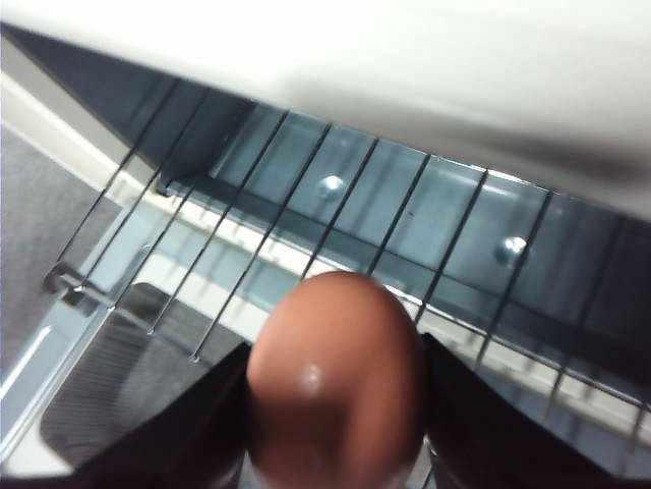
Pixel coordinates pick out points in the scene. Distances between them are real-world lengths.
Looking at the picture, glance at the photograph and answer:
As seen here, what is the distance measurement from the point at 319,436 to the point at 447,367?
32mm

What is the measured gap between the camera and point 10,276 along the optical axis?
0.320m

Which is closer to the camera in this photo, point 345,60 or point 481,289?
point 345,60

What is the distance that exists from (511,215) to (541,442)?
0.564 feet

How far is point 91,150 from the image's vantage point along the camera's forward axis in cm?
21.7

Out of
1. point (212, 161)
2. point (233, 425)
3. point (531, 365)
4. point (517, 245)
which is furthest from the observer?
point (212, 161)

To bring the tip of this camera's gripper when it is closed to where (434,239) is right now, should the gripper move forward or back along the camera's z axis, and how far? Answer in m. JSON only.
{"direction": "forward", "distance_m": 0.112}

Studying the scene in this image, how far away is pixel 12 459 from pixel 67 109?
0.207 metres

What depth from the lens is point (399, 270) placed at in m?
0.228

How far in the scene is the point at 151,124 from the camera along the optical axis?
24.2 centimetres

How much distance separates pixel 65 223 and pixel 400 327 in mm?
306

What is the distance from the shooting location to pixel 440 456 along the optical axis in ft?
0.317

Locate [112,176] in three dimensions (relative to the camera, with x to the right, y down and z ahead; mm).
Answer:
(-113, -34, 236)

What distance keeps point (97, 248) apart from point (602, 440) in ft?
1.012

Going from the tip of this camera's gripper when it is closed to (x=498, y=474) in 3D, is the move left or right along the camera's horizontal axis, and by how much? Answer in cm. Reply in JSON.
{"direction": "right", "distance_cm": 2.4}

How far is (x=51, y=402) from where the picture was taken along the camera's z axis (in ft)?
0.893

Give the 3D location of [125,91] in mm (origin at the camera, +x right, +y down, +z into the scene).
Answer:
(-101, -73, 223)

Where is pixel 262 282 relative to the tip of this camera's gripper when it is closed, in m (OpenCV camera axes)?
(-0.043, -0.006, 0.146)

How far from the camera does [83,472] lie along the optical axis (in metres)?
0.068

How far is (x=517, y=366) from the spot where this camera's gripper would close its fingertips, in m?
0.113

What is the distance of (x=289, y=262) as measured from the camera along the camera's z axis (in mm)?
227

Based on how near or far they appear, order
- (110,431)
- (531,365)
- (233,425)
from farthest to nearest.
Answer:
(110,431)
(531,365)
(233,425)

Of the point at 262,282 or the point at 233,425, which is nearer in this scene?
the point at 233,425

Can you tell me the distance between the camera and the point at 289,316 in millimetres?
102

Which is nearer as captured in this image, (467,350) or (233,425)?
(233,425)

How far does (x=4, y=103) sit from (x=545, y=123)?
8.10 inches

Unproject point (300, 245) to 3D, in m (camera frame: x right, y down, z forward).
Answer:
(-0.017, 0.001, 0.229)
